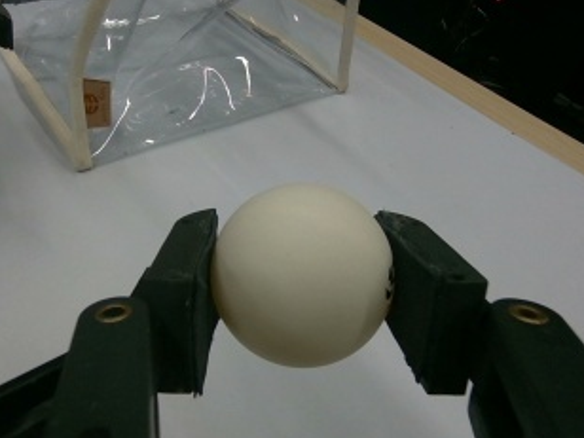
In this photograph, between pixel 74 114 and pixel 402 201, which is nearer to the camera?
pixel 74 114

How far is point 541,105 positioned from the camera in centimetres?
152.2

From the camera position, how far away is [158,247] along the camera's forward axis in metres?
0.236

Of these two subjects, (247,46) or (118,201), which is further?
(247,46)

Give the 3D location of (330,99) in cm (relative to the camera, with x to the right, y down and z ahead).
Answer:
(3.5, -10.9, 38.1)

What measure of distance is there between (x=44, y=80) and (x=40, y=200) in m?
0.133

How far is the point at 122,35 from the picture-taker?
39.4cm

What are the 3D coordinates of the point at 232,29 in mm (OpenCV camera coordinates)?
(-66, -208, 446)

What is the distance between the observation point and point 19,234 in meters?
0.225

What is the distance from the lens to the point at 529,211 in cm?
31.6

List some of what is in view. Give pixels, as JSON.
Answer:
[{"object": "white ball", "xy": [300, 273]}]

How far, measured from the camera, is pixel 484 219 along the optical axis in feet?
0.994

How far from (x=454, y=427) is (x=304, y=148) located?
0.208 metres

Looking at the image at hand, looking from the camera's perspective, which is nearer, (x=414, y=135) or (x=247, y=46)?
(x=414, y=135)

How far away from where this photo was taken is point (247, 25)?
1.498 ft

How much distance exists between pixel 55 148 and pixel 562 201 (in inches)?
14.89

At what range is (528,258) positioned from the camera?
0.283m

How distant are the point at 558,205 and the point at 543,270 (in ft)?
0.249
